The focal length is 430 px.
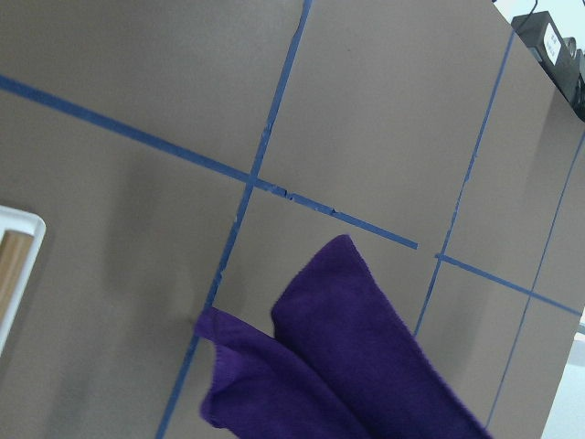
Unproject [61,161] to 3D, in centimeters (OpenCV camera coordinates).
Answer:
(-18.6, -4.9, 34.1)

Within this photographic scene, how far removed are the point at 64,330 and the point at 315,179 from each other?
0.993 ft

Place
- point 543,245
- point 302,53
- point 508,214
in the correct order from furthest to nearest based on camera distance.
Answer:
point 543,245
point 508,214
point 302,53

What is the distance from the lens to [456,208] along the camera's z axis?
71.1 cm

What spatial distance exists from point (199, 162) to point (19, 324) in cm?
20.5

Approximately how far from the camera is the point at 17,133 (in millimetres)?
319

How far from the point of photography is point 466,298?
79.0 centimetres

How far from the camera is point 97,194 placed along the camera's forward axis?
0.362 m

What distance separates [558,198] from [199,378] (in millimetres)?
902

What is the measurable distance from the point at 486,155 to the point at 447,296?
0.255 meters

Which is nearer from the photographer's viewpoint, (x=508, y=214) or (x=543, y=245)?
(x=508, y=214)

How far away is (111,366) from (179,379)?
7.6cm

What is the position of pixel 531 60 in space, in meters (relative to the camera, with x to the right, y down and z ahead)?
(0.437, -0.296, 0.777)

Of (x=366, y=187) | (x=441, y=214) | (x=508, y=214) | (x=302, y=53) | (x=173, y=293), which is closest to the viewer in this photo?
(x=173, y=293)

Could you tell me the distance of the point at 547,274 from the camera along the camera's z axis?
1.010 metres

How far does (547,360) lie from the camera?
1124 millimetres

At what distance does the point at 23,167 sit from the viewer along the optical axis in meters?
0.326

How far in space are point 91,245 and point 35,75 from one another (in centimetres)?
14.1

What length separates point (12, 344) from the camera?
0.344 meters

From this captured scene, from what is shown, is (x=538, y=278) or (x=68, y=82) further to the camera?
(x=538, y=278)

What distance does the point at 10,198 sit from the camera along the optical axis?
12.76 inches

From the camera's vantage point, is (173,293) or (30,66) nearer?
(30,66)

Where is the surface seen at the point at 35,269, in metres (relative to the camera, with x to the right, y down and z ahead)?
(-0.209, 0.038, 0.344)
